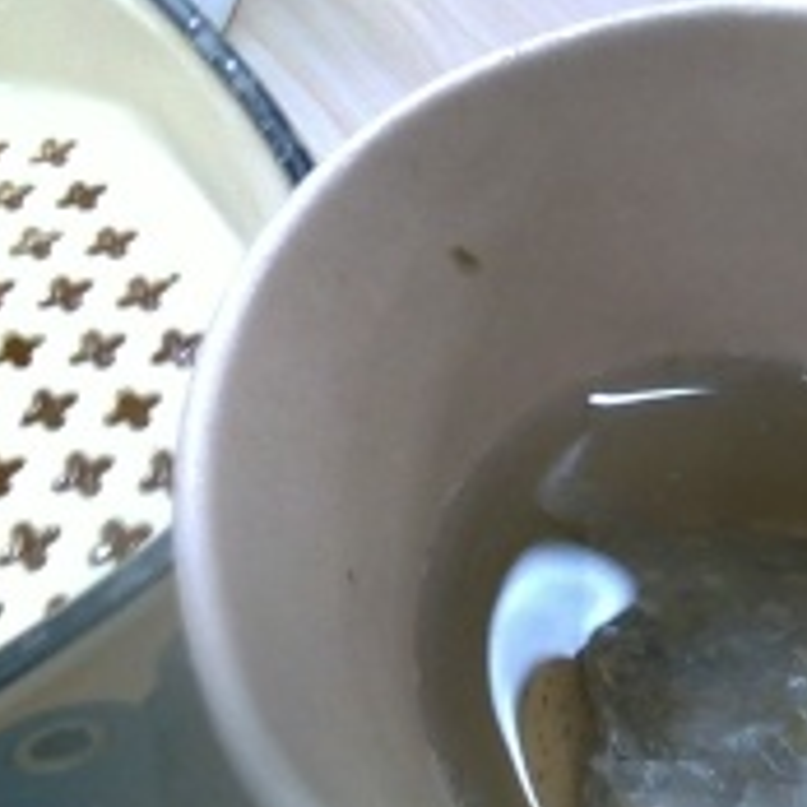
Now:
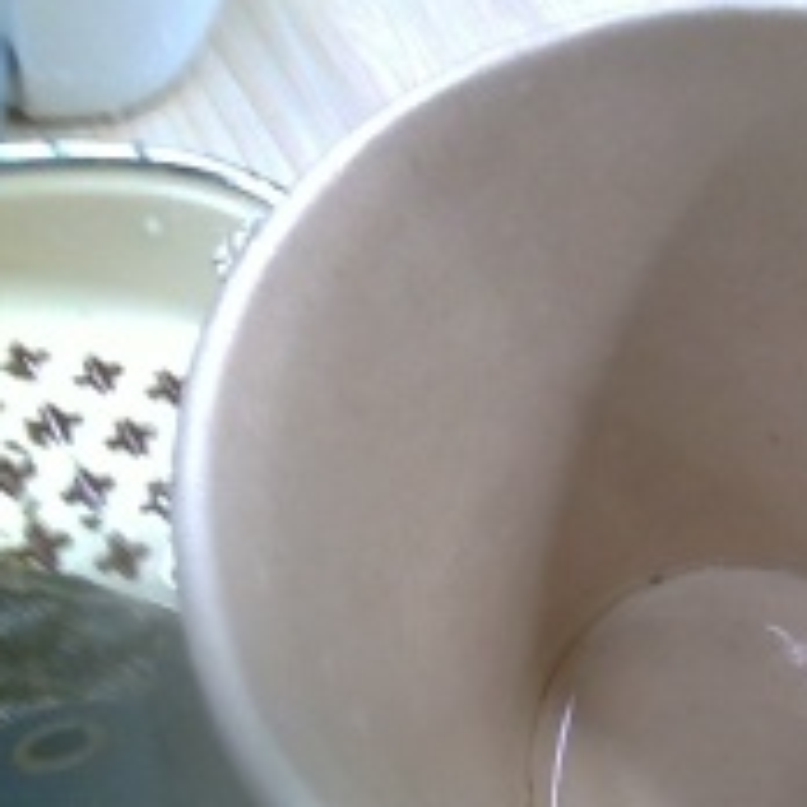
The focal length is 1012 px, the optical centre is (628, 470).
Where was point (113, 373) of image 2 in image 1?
out of view
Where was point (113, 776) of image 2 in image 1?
on the gripper
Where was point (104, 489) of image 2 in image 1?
out of view
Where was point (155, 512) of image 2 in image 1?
out of view
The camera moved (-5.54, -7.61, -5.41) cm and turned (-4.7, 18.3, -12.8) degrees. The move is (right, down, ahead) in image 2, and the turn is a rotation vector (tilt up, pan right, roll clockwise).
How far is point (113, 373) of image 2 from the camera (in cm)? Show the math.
Same point in image 1: out of view, so can't triangulate
Estimated depth ≈ 16.9 cm
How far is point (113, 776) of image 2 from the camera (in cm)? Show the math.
Same point in image 1: it moves with the camera, so can't triangulate
Estimated depth ≈ 6.1 cm
